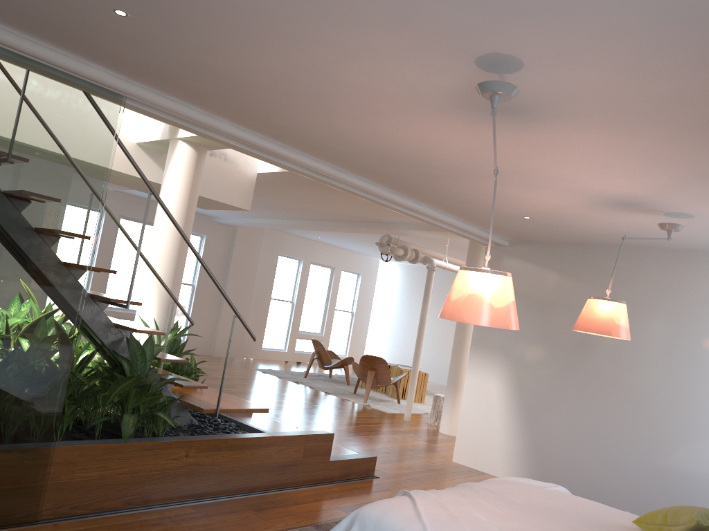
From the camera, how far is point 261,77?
112 inches

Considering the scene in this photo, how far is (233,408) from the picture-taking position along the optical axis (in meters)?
4.33

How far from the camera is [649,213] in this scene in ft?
13.8

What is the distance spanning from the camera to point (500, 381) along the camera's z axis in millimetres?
6142

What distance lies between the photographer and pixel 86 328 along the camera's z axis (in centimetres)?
382

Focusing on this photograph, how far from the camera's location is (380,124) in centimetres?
324

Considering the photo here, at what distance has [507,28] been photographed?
201 cm

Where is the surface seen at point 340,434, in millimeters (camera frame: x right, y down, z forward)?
(-148, 1857, 6735)

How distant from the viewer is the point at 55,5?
244cm

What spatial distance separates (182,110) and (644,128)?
238 cm

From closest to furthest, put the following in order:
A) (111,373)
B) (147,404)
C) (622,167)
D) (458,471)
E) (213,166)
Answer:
(622,167) → (147,404) → (111,373) → (458,471) → (213,166)

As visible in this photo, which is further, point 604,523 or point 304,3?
point 604,523

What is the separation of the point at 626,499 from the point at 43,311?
475 centimetres

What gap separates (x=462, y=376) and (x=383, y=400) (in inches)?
93.1

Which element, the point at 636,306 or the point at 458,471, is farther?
the point at 458,471

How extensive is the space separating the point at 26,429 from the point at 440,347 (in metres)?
12.4

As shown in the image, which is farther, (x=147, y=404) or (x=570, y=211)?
(x=570, y=211)

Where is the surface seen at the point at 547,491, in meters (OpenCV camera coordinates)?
(1.04, 1.22, 3.32)

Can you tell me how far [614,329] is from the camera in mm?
3796

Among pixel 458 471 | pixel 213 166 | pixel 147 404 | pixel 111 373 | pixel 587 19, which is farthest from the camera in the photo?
pixel 213 166

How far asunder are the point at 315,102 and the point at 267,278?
10382 millimetres

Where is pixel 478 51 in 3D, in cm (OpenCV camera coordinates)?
(45, -77, 221)

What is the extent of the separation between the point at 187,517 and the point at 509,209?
317 centimetres
